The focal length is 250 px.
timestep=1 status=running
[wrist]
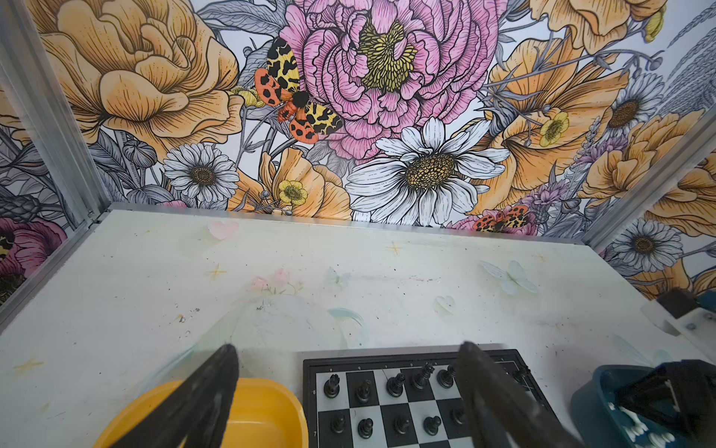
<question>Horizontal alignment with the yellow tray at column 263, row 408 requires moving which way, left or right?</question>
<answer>left</answer>
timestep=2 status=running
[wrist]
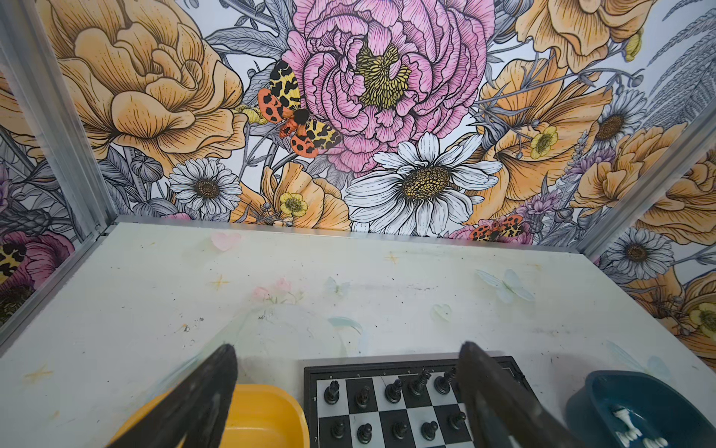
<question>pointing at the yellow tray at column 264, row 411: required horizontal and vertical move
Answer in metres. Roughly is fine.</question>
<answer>left: 0.09; down: 0.20</answer>
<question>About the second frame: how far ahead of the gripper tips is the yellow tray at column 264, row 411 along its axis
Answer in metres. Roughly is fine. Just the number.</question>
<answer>0.09</answer>
